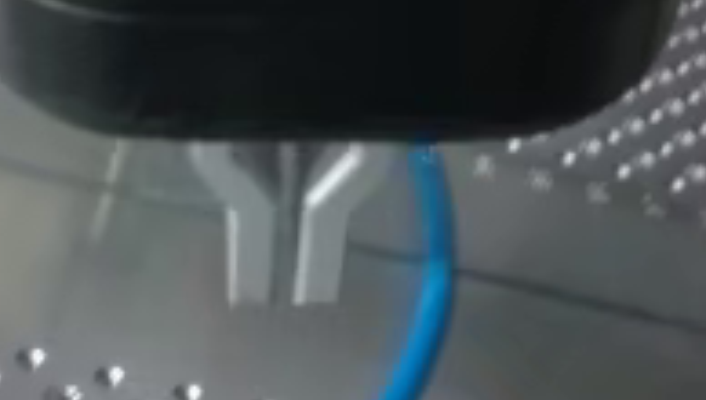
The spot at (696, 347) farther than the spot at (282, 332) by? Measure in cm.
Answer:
~5.0 centimetres
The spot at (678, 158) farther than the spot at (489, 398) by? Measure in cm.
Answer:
~11.9 centimetres
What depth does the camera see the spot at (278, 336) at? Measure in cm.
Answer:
~29.5 centimetres
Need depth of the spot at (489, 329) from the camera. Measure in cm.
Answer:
~32.4 centimetres
